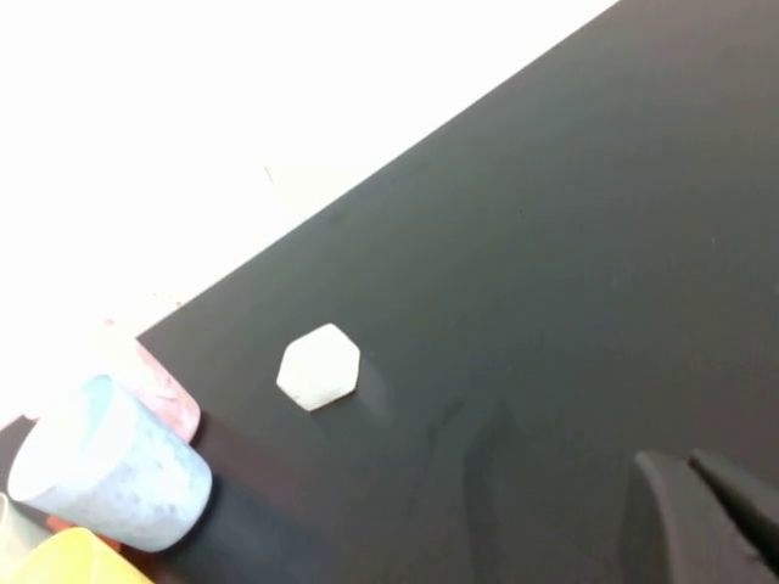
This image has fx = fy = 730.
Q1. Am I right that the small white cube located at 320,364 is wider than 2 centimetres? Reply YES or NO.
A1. YES

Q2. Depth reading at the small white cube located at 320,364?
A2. Roughly 39.2 centimetres

